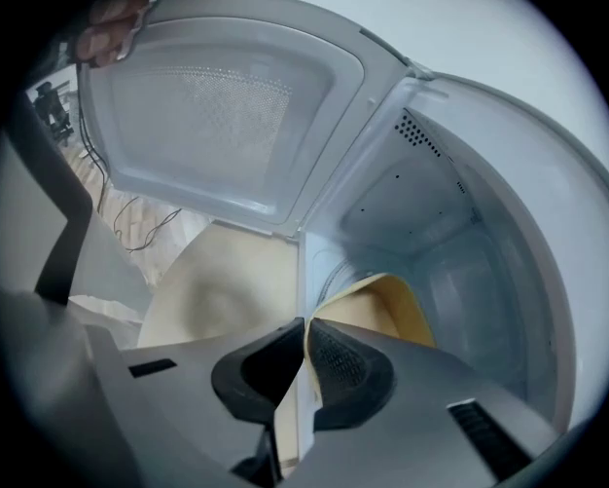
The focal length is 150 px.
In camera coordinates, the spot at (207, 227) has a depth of 19.9 cm.
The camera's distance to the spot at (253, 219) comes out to 19.5 cm.
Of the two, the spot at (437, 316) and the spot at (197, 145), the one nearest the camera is the spot at (197, 145).
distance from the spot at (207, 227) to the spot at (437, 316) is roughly 44.0 cm
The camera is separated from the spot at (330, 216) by 18.4 cm.
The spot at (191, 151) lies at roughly 11.9 cm from the camera.
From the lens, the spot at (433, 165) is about 11.5 cm away.
